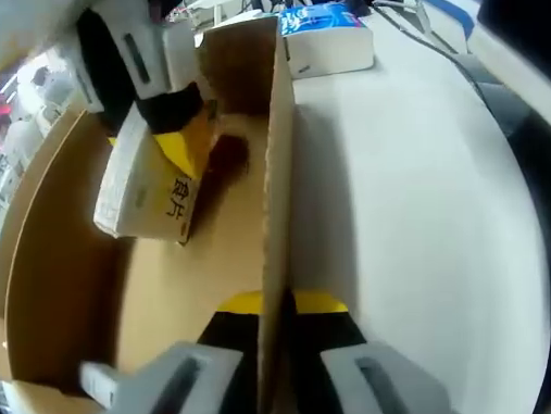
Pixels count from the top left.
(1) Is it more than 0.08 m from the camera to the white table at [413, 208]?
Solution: yep
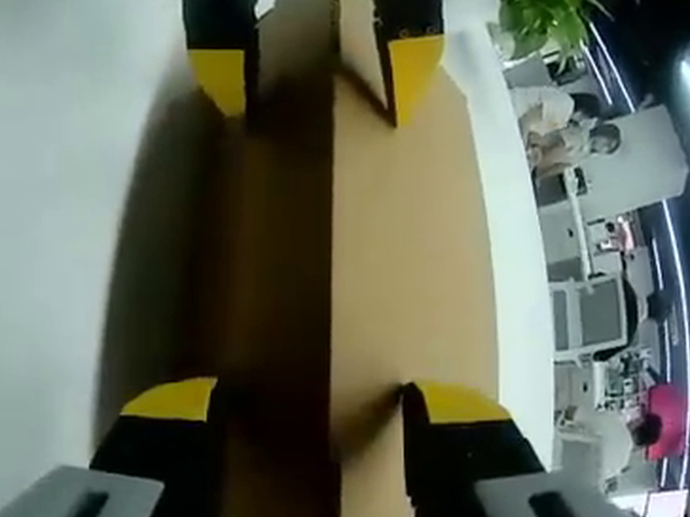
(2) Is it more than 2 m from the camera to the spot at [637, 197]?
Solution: yep
